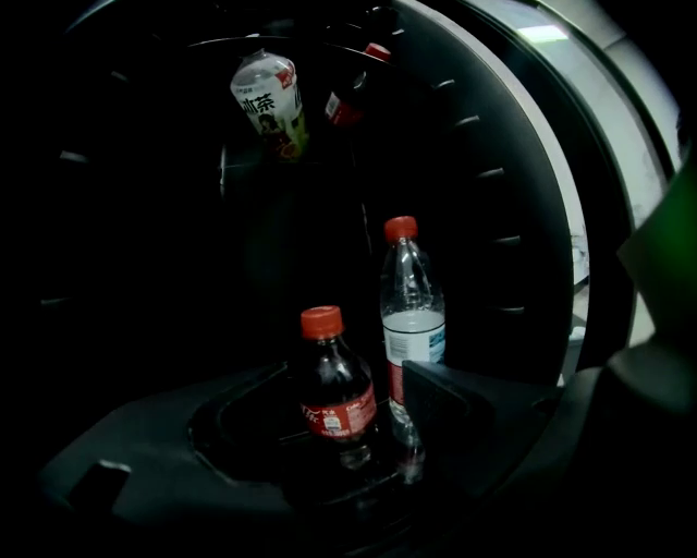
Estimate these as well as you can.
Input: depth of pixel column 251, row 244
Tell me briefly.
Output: The camera sees pixel column 251, row 244 at a depth of 0.259m.
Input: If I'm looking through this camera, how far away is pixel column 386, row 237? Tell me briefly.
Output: From the lens, pixel column 386, row 237 is about 0.161m away.
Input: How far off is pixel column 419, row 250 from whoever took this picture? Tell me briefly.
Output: Pixel column 419, row 250 sits 0.152m from the camera.
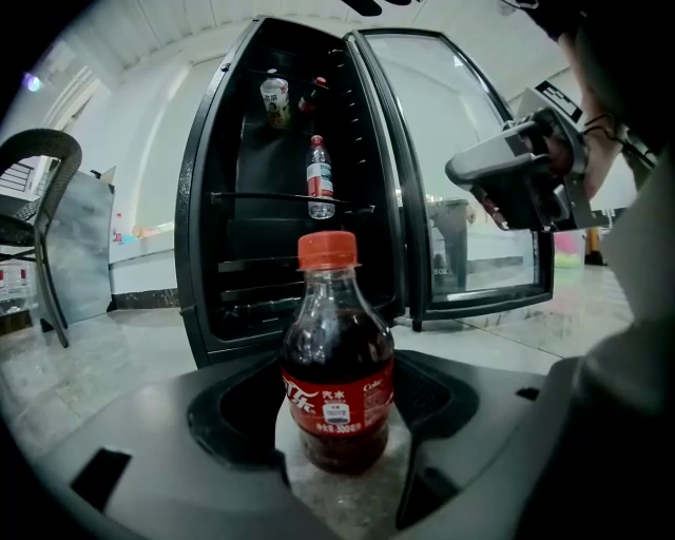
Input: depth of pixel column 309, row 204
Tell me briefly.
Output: The camera sees pixel column 309, row 204 at a depth of 0.369m.
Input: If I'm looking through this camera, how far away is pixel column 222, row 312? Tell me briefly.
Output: From the lens, pixel column 222, row 312 is about 0.210m away.
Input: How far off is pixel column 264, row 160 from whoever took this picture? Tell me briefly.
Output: Pixel column 264, row 160 sits 0.458m from the camera.
